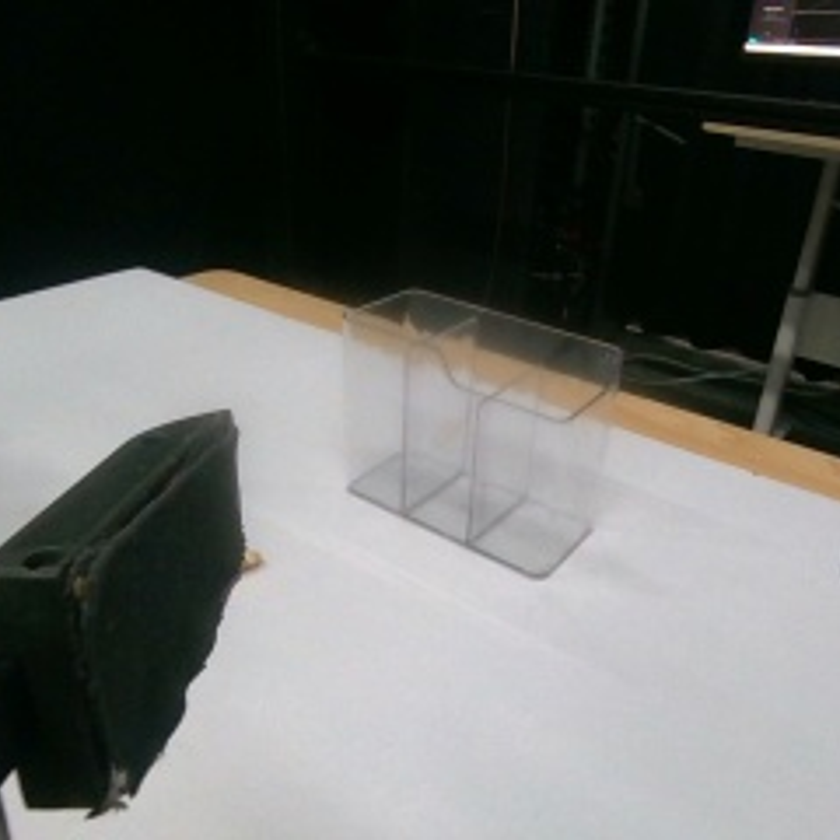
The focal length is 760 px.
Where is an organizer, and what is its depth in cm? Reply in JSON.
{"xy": [481, 428], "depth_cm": 34.3}
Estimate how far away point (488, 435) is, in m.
0.343
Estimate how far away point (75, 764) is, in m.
0.066
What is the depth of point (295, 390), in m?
0.524
